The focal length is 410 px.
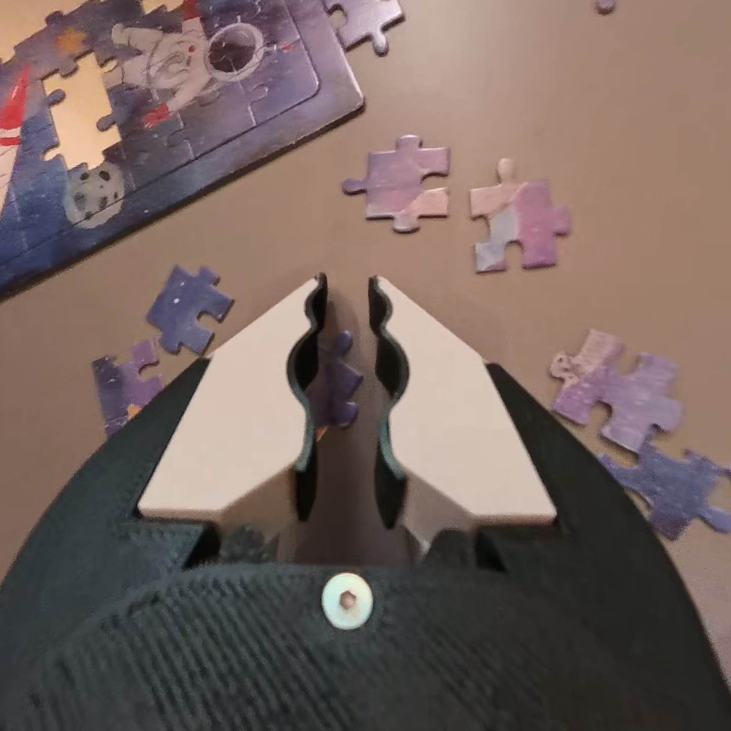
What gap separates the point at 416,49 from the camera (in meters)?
0.152

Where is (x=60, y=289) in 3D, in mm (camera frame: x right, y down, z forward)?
(-141, -36, 181)

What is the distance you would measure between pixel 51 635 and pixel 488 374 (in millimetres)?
82

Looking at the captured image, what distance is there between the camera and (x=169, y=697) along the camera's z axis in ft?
0.151

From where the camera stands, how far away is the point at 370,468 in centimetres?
15.6

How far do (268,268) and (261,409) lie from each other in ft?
0.319

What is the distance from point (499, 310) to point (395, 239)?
47mm

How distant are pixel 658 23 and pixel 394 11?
97 millimetres

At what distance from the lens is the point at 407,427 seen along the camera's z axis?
80 mm

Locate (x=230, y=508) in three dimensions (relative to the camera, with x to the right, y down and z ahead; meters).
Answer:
(-0.021, 0.022, 0.066)

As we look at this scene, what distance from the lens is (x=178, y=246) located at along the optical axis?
172 mm

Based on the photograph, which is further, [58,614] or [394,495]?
[394,495]

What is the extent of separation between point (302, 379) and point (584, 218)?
0.114 metres

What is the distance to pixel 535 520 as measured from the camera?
2.65 inches

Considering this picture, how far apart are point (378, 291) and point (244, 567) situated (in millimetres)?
82

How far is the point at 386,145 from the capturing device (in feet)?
0.507

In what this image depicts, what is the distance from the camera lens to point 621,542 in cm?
6.5

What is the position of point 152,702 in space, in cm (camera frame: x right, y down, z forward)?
(-2.2, 3.4, 4.6)

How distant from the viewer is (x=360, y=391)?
15.7cm
